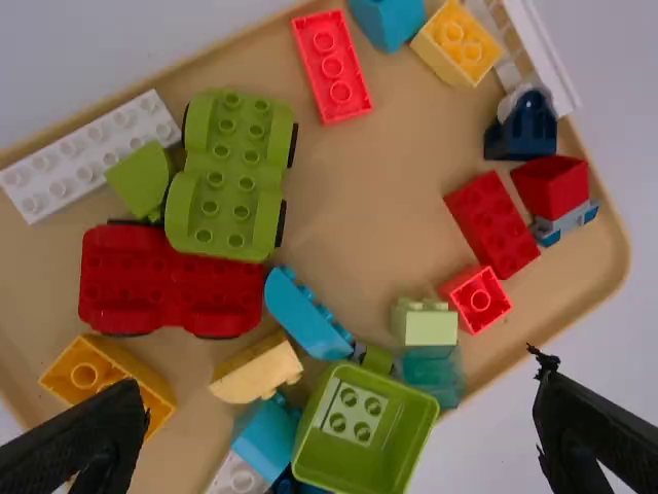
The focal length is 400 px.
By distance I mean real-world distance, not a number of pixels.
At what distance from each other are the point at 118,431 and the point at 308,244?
0.575 feet

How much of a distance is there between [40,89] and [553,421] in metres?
0.29

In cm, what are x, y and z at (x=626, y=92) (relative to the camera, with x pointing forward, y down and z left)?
(29.6, -11.8, -21.5)

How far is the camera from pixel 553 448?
0.09 m

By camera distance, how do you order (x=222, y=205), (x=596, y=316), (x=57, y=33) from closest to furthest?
(x=222, y=205)
(x=57, y=33)
(x=596, y=316)

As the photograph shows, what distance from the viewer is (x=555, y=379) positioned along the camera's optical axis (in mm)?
87

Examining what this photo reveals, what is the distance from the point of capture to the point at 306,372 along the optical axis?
25.0cm

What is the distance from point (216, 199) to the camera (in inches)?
8.20

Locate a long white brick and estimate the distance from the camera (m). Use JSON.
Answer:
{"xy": [90, 154], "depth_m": 0.221}

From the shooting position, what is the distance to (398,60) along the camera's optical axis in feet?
0.86

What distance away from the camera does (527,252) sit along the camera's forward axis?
0.26 metres

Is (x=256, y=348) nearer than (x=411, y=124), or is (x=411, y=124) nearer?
(x=256, y=348)

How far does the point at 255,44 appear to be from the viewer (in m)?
0.24

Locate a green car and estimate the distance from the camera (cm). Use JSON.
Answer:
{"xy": [227, 176], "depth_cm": 21.3}

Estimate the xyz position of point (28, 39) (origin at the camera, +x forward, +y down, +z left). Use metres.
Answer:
(0.228, -0.121, 0.177)

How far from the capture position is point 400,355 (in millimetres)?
256

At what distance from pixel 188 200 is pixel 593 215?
26.1 cm

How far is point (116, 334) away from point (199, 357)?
0.163 ft

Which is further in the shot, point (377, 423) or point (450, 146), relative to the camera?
point (450, 146)
